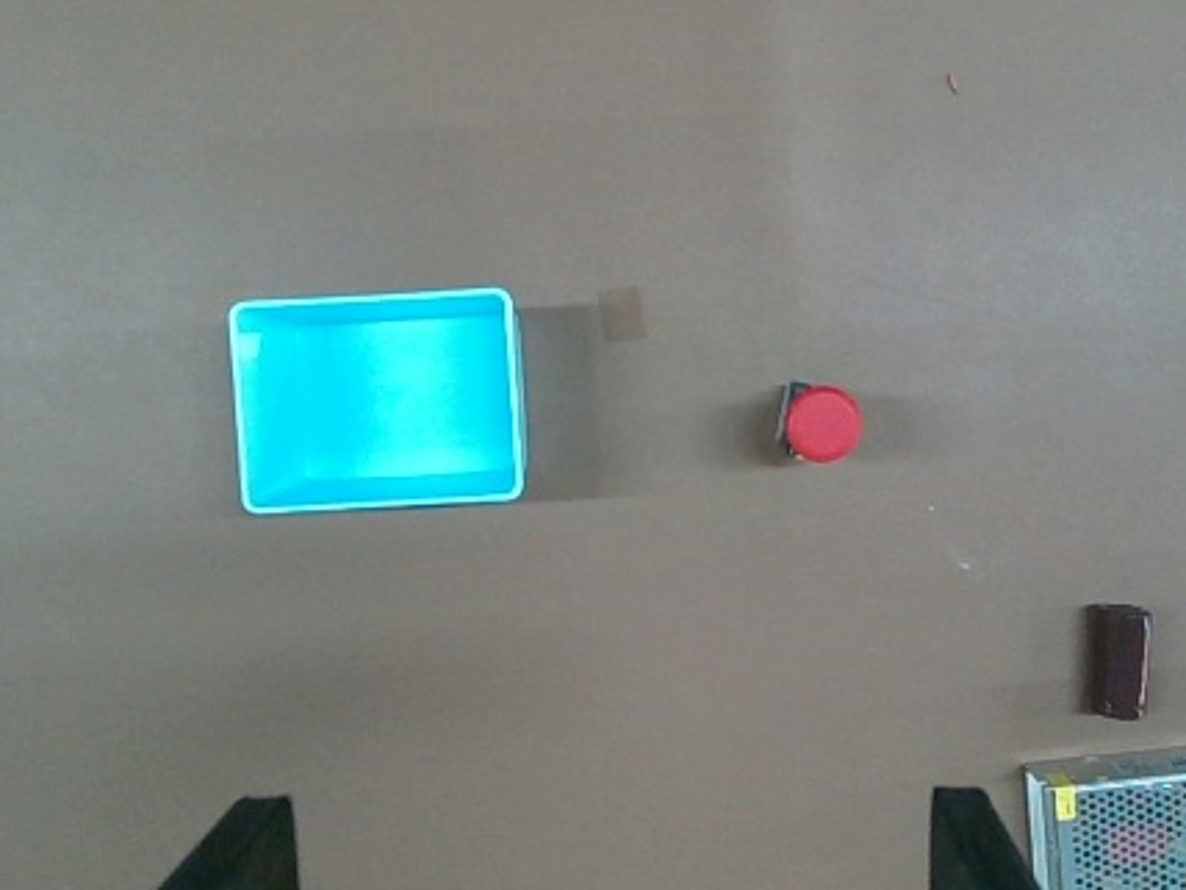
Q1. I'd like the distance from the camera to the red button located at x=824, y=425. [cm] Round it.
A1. approx. 54cm

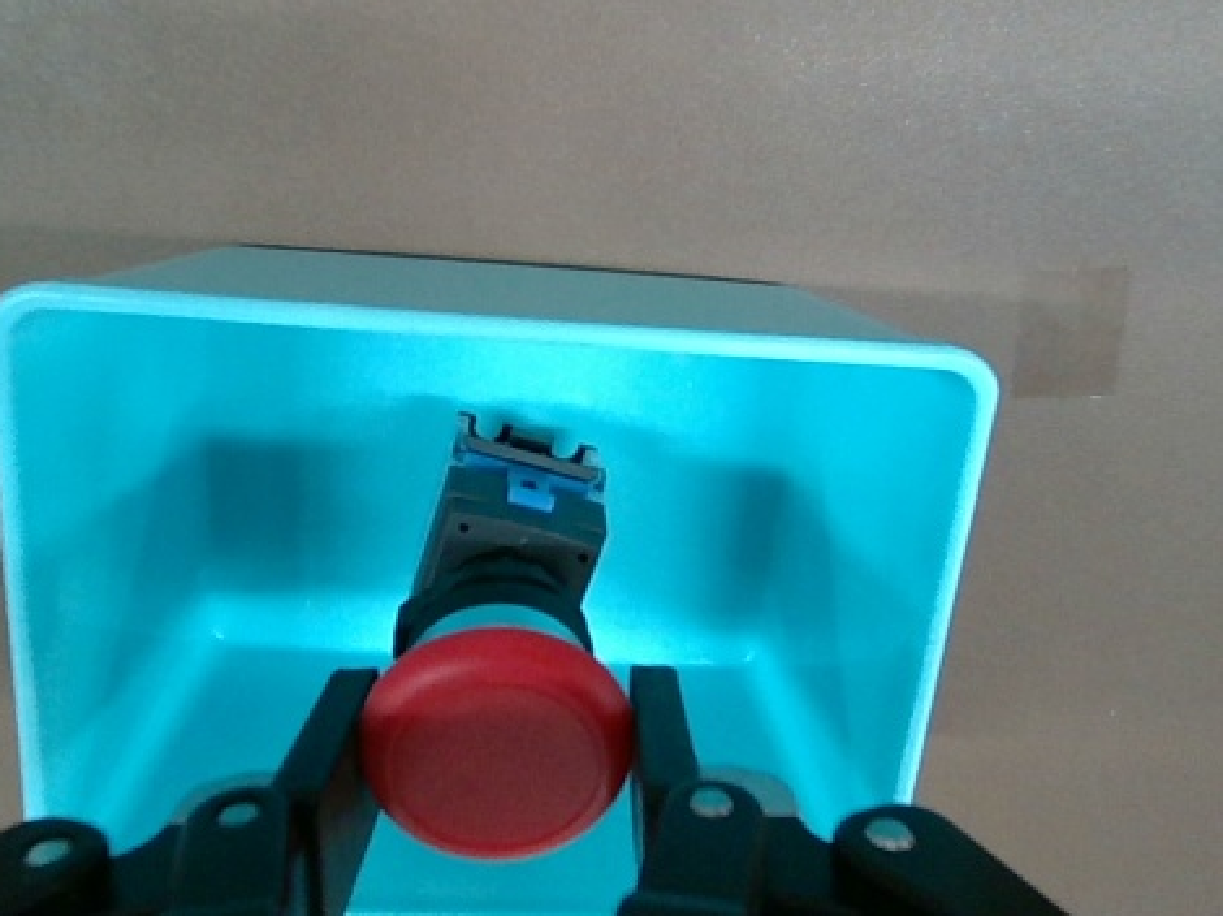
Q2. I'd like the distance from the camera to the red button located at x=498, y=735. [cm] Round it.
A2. approx. 13cm

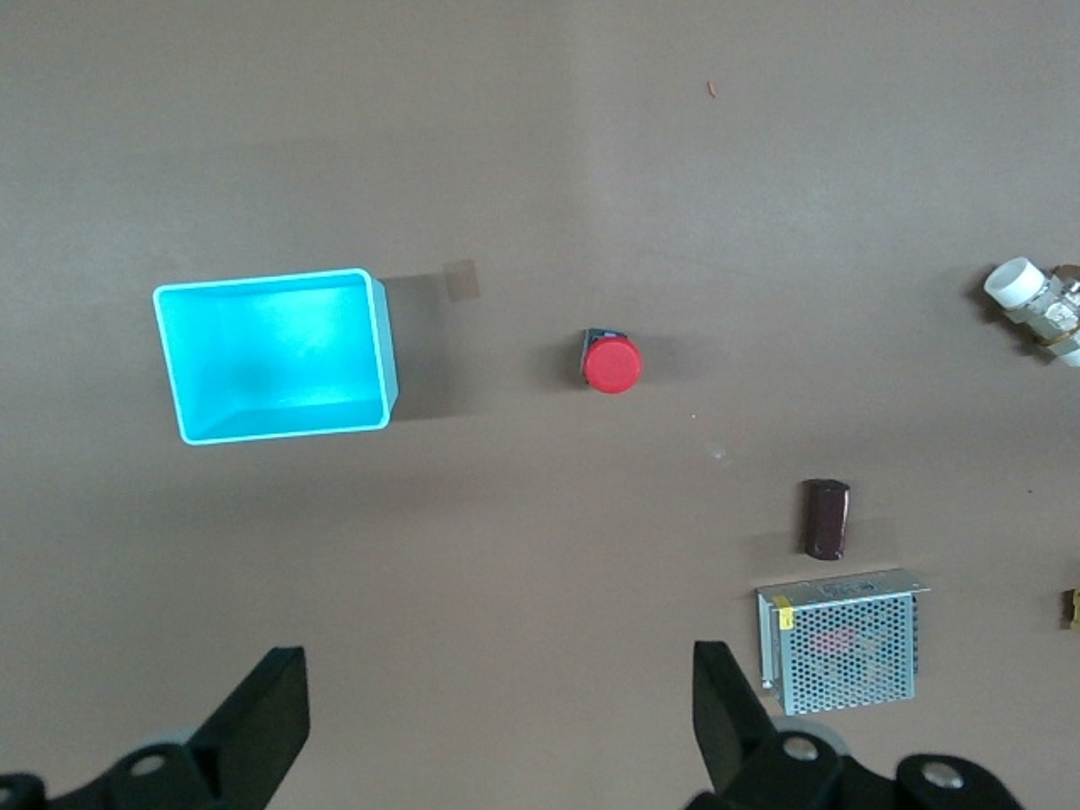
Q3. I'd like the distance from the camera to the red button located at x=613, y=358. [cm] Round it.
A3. approx. 44cm

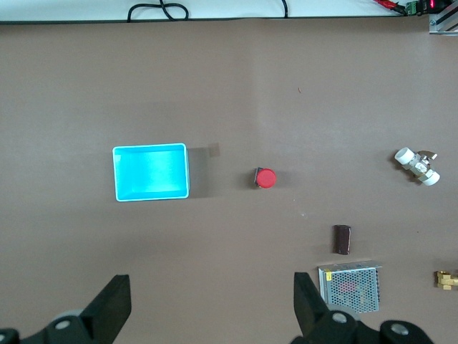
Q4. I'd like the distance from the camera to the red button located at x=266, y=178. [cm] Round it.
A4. approx. 54cm

